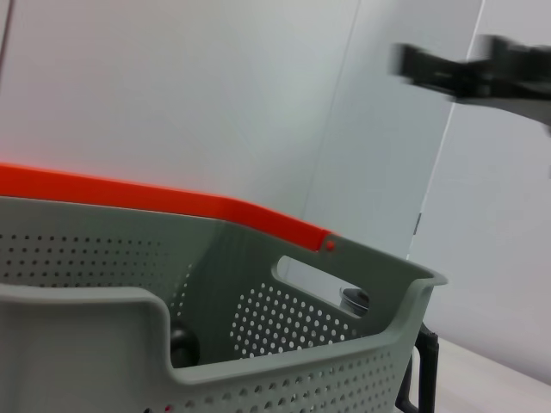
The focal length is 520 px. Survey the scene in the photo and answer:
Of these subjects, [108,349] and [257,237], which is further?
[257,237]

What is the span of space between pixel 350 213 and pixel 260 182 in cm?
22.3

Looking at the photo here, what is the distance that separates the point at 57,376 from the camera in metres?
0.178

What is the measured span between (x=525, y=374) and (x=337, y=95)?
57.3 cm

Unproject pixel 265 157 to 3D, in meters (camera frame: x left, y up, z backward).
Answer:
(0.005, 0.061, -0.600)

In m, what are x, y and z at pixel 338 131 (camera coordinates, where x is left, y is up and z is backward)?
(-0.092, 0.105, -0.698)

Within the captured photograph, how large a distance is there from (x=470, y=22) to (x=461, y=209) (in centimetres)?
32.7

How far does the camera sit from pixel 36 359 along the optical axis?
171 mm

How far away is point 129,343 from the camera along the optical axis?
19.2 centimetres

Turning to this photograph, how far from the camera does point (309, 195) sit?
68.5 cm

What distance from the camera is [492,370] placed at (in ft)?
2.764

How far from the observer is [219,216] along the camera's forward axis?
0.536 metres

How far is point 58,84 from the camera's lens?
0.404 metres

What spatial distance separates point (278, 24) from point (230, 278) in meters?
0.274

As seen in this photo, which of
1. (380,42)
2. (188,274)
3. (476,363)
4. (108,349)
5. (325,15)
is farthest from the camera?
(476,363)

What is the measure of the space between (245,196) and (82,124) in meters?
0.215

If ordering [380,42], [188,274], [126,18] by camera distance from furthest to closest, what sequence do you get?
[380,42] → [188,274] → [126,18]

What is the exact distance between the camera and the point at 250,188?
0.596 metres

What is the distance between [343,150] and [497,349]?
471 millimetres

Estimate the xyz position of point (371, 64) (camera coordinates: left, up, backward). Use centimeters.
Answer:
(-13.7, 19.8, -71.4)

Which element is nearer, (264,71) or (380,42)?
(264,71)

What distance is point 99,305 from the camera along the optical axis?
0.581 ft

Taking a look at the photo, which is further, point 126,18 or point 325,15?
point 325,15
